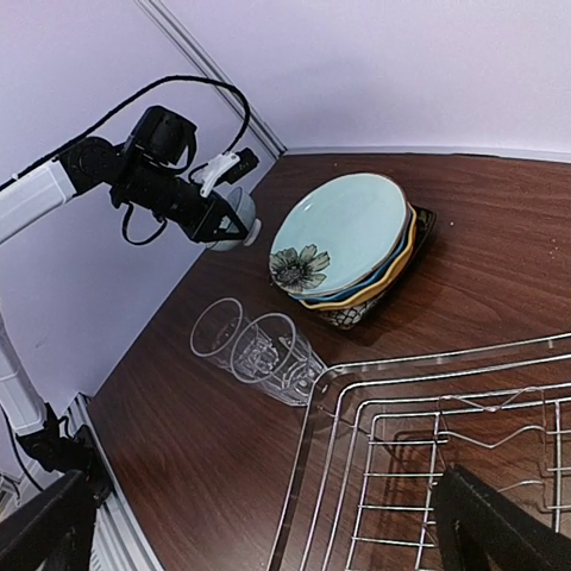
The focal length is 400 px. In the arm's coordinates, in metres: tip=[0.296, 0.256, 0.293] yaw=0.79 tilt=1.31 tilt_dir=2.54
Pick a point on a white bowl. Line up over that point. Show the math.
White bowl: pixel (344, 228)
Spot straight below the gripper: (465, 558)
Error right in the picture: about -0.018 m
Error up in the picture: about 0.388 m
Picture right, in the arm's axes = (cos(yaw), sin(yaw)) = (cos(0.79), sin(0.79)) = (0.704, 0.710)
Picture up, in the arm's axes = (-sin(yaw), cos(yaw)) = (-0.710, 0.704)
Move = error right * picture right + error up * picture up = -0.018 * (0.704, 0.710) + 0.388 * (-0.710, 0.704) = (-0.288, 0.260) m
Goal = tip + move = (0.296, 0.256) + (-0.288, 0.260) = (0.008, 0.516) m
Length of the move = sqrt((-0.288)^2 + 0.260^2) = 0.388 m
Lined up to begin with (within 0.02 m)? 0.388 >= 0.02, so no
